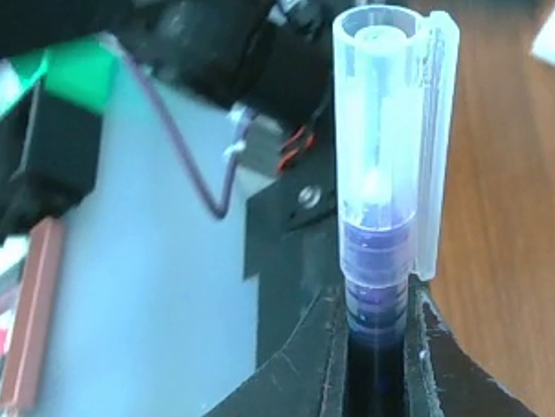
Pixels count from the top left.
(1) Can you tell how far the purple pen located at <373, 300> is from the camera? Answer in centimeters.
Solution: 11.0 centimeters from the camera.
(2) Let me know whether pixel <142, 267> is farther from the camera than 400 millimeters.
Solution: Yes
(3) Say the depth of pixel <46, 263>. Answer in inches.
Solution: It's about 31.7 inches away.
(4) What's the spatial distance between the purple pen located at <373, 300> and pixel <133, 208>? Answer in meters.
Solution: I'd say 0.627 meters.
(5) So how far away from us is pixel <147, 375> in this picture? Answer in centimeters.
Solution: Approximately 59.2 centimeters.
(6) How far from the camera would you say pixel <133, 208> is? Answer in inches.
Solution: Looks like 28.3 inches.
